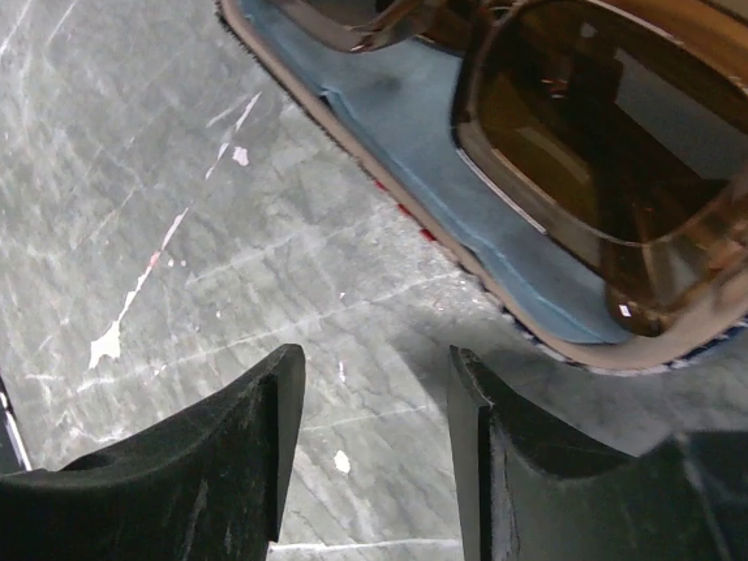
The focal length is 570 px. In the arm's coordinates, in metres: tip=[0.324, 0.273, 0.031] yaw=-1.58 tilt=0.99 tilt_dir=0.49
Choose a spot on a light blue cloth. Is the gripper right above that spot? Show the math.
Light blue cloth: at (388, 89)
Where the gripper would land: (416, 350)
Gap right in the image ≈ 0.017 m, after correcting for the viewing angle (in raw pixels, the point is left of the landing spot)
Gap up in the image ≈ 0.062 m
Image right, in the arm's axes = (cos(yaw), sin(yaw)) = (cos(-1.58), sin(-1.58)) = (-0.009, -1.000)
Image up, in the arm's axes = (-sin(yaw), cos(yaw)) = (1.000, -0.009)
Move = gap right × image right + gap up × image up = 0.017 × (-0.009, -1.000) + 0.062 × (1.000, -0.009) = (0.062, -0.018) m
Target = tip + move = (0.324, 0.273) + (0.062, -0.018) = (0.386, 0.255) m
Length of the move = √(0.062² + (-0.018)²) = 0.065 m
Lined up (within 0.02 m)? 0.065 ≥ 0.02, so no
